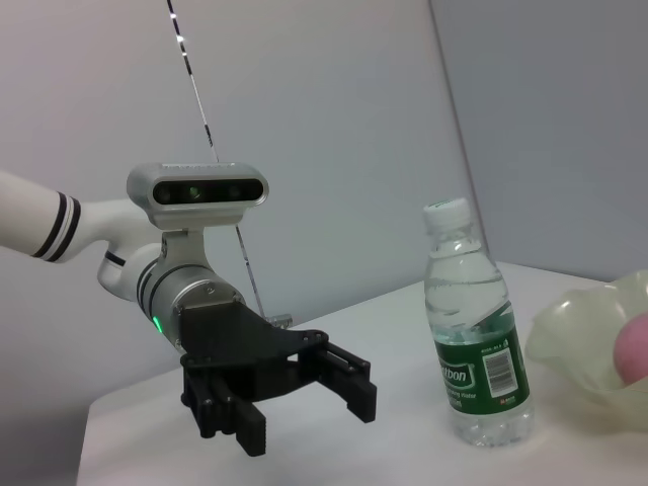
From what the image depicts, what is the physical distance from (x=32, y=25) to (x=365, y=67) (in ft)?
1.43

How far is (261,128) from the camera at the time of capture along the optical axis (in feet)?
2.80

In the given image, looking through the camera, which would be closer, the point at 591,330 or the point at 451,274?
the point at 451,274

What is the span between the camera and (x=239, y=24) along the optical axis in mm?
835

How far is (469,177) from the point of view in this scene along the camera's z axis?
0.92m

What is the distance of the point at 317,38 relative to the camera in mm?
858

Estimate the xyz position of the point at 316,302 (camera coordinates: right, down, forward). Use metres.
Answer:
(-0.021, 0.085, 0.896)

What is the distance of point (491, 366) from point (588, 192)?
1.171ft

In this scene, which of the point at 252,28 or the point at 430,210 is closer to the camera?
the point at 430,210

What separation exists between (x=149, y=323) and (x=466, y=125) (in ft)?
1.71

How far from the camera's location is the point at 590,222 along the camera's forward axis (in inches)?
27.91

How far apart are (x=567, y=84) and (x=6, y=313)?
2.369 feet

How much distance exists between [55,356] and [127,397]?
0.389 feet

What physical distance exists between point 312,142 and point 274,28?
16.1 cm

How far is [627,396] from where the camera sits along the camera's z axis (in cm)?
38.2

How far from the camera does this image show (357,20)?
0.87 metres

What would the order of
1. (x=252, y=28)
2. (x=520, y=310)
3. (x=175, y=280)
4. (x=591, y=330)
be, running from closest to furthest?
(x=175, y=280) < (x=591, y=330) < (x=520, y=310) < (x=252, y=28)

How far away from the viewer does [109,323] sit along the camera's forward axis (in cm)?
81.1

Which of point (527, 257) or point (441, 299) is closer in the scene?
point (441, 299)

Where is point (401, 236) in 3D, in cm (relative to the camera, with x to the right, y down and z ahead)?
(10.5, -1.2, 91.2)

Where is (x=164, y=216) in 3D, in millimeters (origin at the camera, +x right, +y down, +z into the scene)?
(-110, -19, 408)

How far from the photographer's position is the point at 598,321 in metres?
0.53

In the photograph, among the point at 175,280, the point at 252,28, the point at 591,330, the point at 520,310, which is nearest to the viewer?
the point at 175,280
